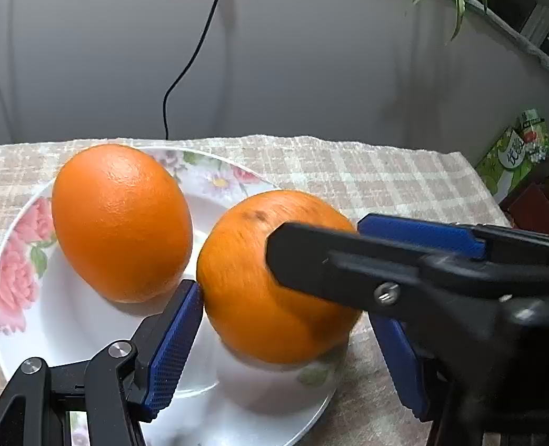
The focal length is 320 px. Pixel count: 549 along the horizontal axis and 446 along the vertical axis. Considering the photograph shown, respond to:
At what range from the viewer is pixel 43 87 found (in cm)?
29.6

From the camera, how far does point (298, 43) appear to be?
35.7 cm

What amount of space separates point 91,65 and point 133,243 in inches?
12.02

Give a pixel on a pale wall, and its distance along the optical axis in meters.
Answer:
(319, 52), 0.374 meters

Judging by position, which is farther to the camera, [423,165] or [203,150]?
[423,165]

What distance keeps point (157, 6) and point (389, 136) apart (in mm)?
438

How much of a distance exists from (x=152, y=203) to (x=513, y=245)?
0.493 feet

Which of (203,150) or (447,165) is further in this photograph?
(447,165)

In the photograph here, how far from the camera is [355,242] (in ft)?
0.26

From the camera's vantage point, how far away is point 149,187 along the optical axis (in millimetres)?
126

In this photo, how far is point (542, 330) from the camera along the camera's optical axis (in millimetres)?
29

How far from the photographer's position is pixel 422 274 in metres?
0.06

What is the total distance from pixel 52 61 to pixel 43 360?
0.36m

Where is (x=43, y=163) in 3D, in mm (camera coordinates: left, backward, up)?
(172, -194, 41)

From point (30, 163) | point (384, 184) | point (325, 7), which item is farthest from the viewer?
point (325, 7)

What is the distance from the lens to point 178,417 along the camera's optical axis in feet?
0.40

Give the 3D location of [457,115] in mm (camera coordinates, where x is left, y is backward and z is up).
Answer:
(-361, -540, 207)

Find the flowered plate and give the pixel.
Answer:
(3, 325)

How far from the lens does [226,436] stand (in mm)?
115
